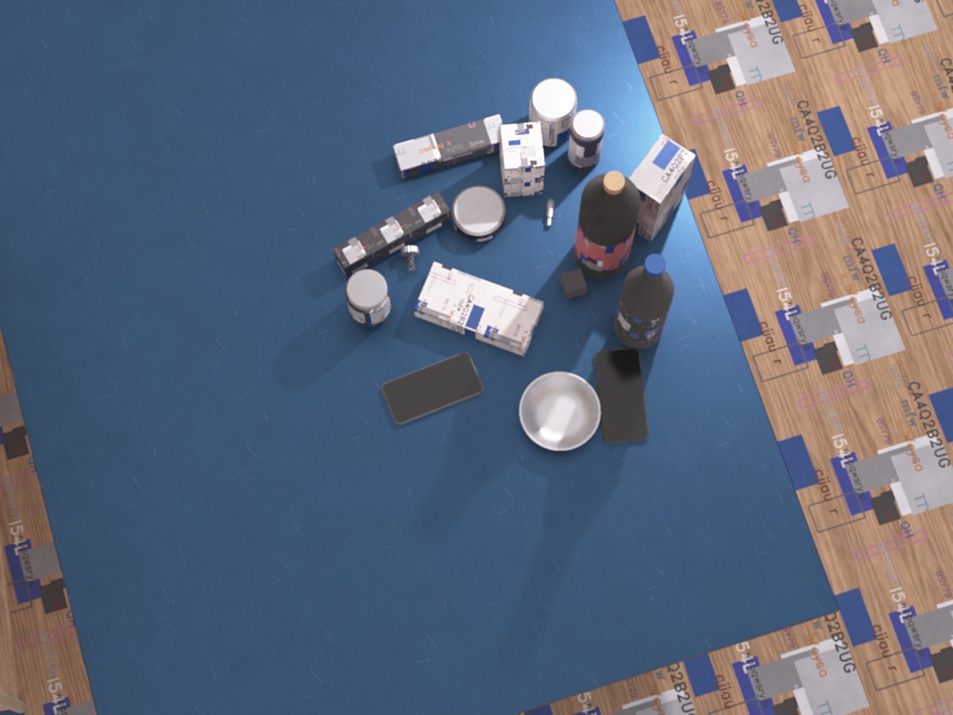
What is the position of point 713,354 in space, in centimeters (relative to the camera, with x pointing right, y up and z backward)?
(37.2, 0.4, -282.8)

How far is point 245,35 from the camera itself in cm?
298.7

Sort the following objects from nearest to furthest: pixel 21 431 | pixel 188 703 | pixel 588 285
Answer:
pixel 188 703, pixel 588 285, pixel 21 431

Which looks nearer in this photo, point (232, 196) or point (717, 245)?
point (232, 196)

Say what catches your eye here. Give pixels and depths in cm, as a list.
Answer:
- phone (621,396): 280.2 cm
- box (392,234): 283.9 cm

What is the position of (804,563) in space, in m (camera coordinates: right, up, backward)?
(0.499, -0.313, -2.735)

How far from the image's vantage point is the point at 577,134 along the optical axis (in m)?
2.790

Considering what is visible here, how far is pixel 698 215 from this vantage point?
11.692 ft

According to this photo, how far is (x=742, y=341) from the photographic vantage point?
3.491 metres

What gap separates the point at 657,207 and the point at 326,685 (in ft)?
2.870

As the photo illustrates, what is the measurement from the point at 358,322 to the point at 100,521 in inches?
19.75

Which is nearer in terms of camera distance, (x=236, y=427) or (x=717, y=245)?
(x=236, y=427)

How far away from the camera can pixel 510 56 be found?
297.2 cm

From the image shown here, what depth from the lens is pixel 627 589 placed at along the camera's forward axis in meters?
2.727

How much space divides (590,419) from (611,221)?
33.4 centimetres

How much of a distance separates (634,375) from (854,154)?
1.032m

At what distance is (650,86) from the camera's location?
364.2 centimetres

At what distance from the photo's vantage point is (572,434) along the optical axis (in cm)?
278.8
